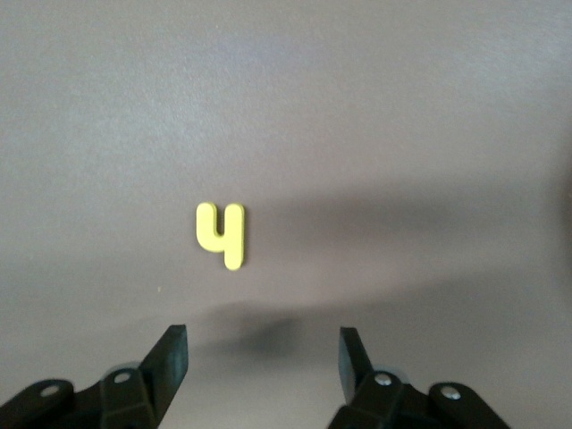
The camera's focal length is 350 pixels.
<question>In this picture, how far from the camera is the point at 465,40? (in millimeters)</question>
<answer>I'd say 170 mm.</answer>
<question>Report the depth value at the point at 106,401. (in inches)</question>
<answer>Looks like 3.9 in.</answer>
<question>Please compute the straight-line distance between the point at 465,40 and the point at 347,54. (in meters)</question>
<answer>Around 0.059 m.</answer>
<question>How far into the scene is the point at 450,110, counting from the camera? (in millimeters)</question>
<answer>Approximately 175 mm.</answer>
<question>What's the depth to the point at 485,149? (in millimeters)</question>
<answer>Around 177 mm.</answer>
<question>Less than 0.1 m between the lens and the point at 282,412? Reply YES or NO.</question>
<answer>NO.</answer>
